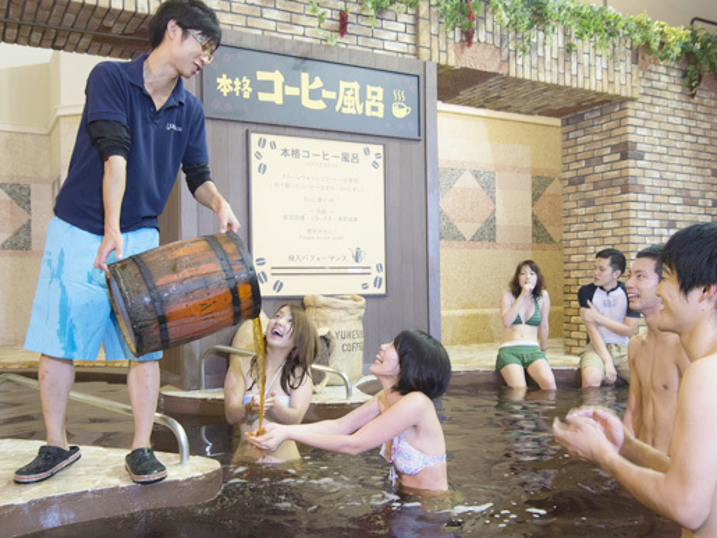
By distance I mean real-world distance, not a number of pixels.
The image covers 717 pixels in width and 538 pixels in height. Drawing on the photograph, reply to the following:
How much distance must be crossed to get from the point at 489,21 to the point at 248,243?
344 cm

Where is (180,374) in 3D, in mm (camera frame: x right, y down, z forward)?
(-1496, 885, 6086)

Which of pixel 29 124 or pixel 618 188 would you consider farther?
pixel 29 124

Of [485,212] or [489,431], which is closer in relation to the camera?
[489,431]

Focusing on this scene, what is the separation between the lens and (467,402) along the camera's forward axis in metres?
6.07

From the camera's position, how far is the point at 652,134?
8595mm

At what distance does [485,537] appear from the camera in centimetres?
282

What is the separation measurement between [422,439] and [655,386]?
1.14 m

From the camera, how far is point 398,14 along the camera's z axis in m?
6.86

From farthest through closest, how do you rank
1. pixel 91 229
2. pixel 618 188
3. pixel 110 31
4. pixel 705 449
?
pixel 618 188
pixel 110 31
pixel 91 229
pixel 705 449

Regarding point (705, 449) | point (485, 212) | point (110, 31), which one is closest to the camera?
point (705, 449)

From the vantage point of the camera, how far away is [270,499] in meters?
3.33

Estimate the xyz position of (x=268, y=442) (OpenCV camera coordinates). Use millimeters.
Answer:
(-335, 642, 2662)

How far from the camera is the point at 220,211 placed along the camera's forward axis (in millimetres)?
3213

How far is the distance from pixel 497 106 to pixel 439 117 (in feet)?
7.51

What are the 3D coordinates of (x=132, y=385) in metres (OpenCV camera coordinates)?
(-0.92, 0.48, 2.96)

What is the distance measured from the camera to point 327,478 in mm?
3667

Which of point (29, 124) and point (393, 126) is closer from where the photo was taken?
point (393, 126)

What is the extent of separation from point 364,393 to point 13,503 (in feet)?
10.9

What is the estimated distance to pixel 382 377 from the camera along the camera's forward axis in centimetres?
316

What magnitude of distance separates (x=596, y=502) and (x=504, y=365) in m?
3.54

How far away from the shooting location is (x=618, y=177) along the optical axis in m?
8.50

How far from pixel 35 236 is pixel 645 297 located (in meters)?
11.1
